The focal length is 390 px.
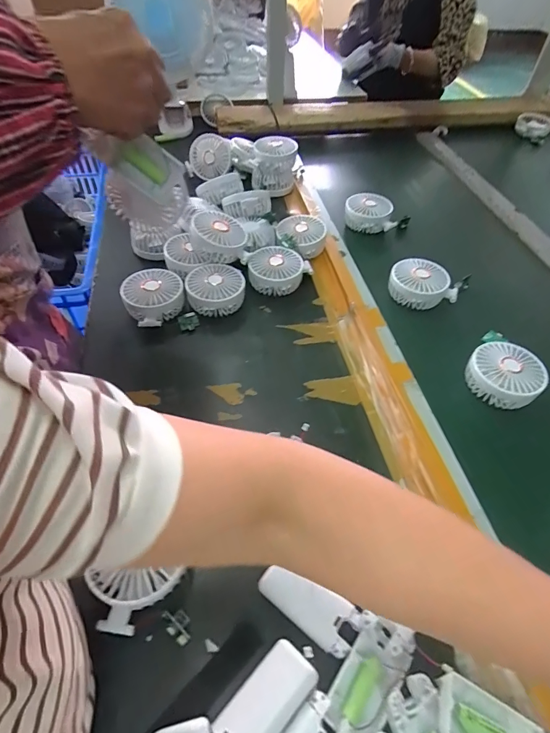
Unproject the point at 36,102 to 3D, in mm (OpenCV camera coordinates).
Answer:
(-137, -152, 224)

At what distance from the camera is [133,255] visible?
28.27 inches

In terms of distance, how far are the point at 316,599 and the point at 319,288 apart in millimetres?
463

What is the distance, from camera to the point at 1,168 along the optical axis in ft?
0.714

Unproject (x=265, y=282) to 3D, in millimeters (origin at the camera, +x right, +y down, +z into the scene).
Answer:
(-15, -133, 618)

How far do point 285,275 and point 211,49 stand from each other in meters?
0.890

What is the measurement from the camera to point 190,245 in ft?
2.111

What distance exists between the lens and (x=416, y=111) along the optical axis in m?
1.111

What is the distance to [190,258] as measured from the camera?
636mm

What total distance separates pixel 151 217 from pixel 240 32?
4.292ft

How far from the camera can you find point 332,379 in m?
0.536

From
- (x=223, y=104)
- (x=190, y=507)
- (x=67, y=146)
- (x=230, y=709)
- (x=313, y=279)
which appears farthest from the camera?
(x=223, y=104)

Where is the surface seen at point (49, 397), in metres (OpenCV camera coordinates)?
(-0.083, 0.012, 0.144)

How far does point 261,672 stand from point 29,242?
53.3 cm

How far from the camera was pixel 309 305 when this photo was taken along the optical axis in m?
0.638

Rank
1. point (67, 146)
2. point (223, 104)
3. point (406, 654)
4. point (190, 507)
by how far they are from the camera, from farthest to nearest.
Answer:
point (223, 104) > point (406, 654) > point (67, 146) > point (190, 507)

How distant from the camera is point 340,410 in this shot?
0.512m

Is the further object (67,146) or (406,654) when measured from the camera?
(406,654)

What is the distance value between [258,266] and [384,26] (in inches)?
50.12

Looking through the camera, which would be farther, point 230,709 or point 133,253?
point 133,253

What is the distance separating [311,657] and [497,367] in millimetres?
389

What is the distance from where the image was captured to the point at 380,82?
123.9 centimetres

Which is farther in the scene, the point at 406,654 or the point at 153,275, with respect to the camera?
the point at 153,275
